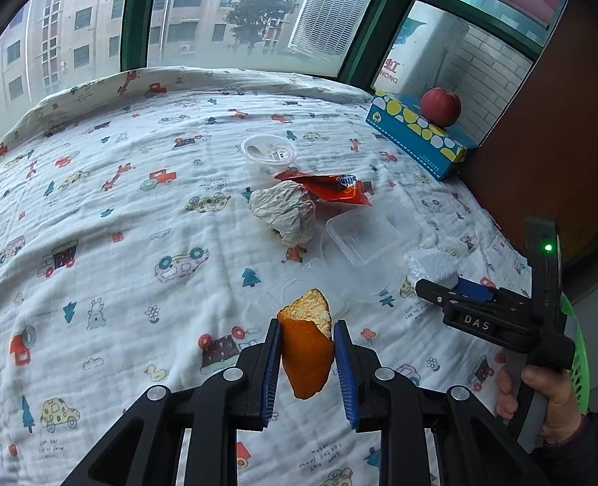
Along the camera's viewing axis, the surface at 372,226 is 29.7 cm out.
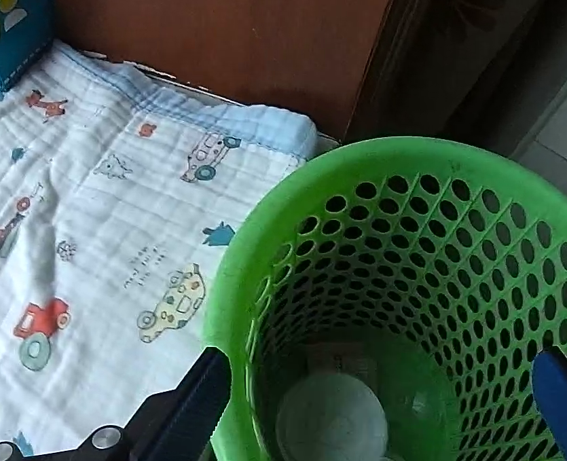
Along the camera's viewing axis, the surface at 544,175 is 49.1 cm out.
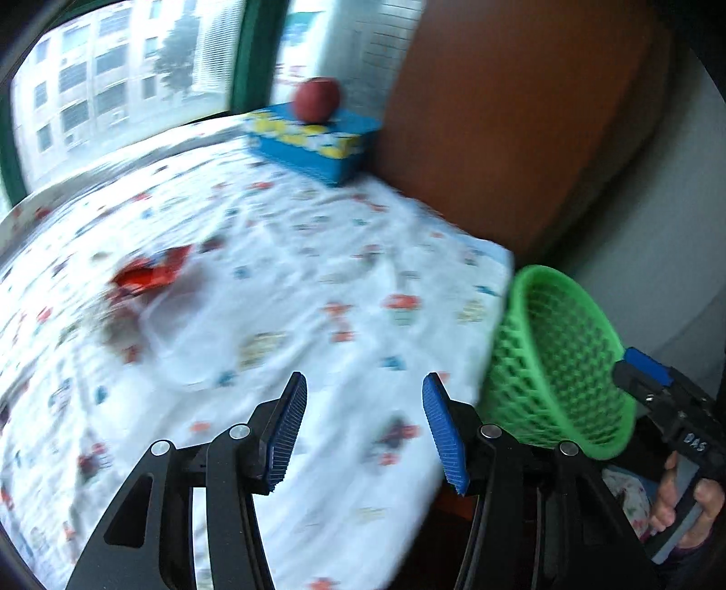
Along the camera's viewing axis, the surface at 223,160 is 41.3 cm out.
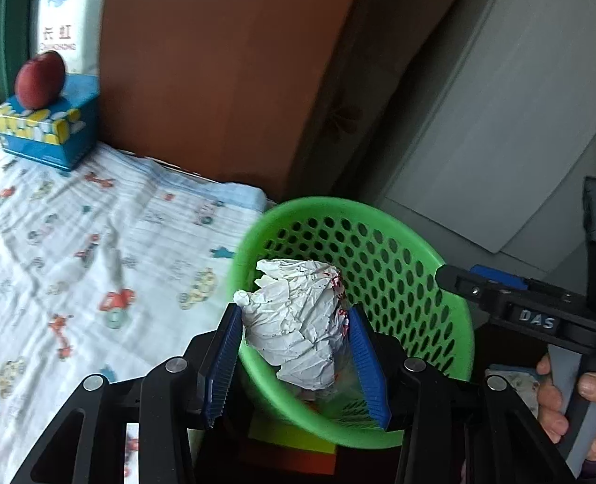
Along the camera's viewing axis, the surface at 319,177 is 72.3 cm out.
